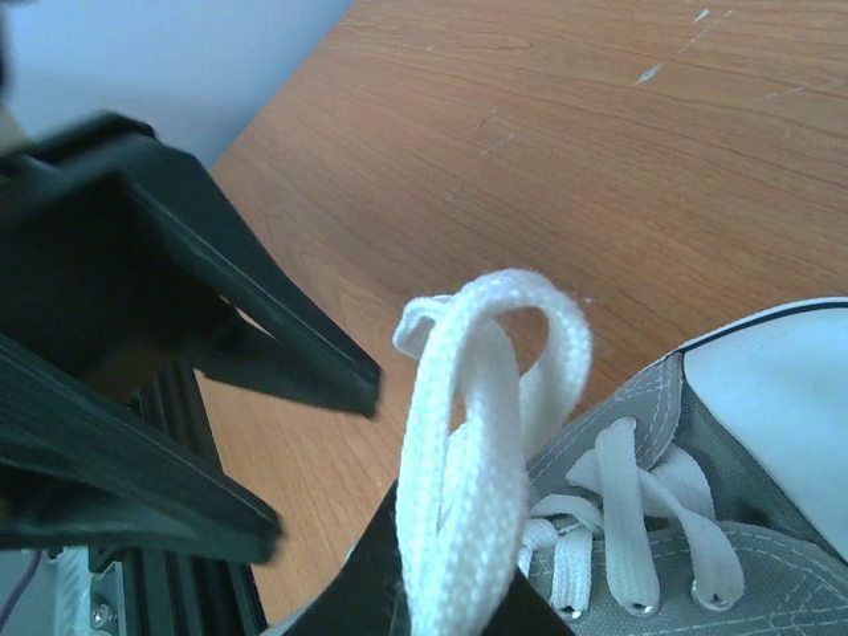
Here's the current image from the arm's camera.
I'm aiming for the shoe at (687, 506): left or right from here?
Right.

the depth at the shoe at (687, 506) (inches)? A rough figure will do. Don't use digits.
Five inches.

